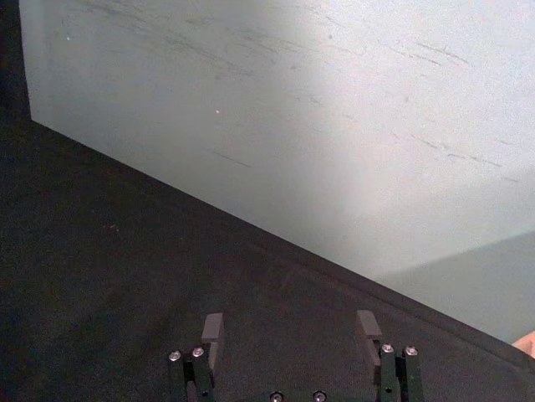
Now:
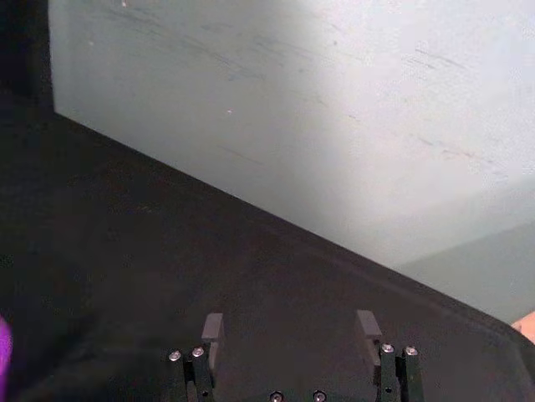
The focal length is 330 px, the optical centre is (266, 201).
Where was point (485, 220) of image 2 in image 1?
[492, 228]
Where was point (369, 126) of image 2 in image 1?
[368, 128]
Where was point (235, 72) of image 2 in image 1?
[222, 69]
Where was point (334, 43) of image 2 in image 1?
[329, 36]
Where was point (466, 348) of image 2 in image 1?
[484, 387]
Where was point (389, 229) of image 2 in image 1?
[388, 238]
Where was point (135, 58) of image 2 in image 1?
[116, 54]
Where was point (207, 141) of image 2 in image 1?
[194, 143]
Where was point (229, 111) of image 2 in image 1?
[217, 112]
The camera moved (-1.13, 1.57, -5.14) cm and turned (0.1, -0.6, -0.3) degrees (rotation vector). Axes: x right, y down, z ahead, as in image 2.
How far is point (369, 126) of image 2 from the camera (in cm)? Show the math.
Match in image 1: (368, 128)
Lens distortion: small
Corrected for the turn = (368, 128) rotated by (-0.1, 0.6, 0.3) degrees = (372, 129)
Parallax in x = 372 - 369 = 3 px, too small to triangulate
Depth: about 66.9 cm
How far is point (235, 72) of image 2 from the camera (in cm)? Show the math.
Match in image 1: (222, 69)
Lens distortion: small
Corrected for the turn = (222, 69) rotated by (-0.1, 0.6, 0.3) degrees = (226, 70)
Parallax in x = 226 - 235 = -9 px, too small to triangulate
Depth: about 71.9 cm
